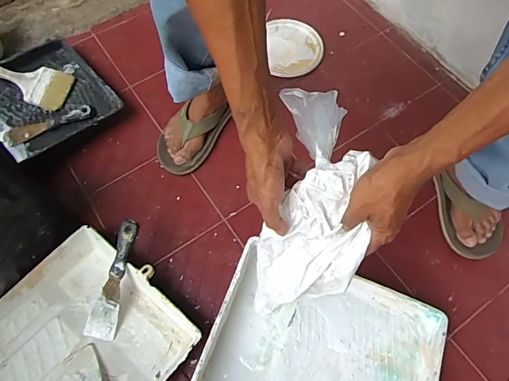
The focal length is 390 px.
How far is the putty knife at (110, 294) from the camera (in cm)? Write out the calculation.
Edge pixels: (129, 219), (98, 339)
Real span across the view ~ 20.6 cm
Span in the image = sqrt((129 - 98)**2 + (339 - 219)**2) = 124 px
Distance = focal length * real span / span in the image = 390 * 20.6 / 124 = 64.8 cm
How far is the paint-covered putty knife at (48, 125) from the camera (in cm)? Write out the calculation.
Edge pixels: (0, 141), (93, 110)
Real span across the view ~ 20.8 cm
Span in the image = sqrt((93 - 0)**2 + (141 - 110)**2) = 98 px
Distance = focal length * real span / span in the image = 390 * 20.8 / 98 = 82.8 cm
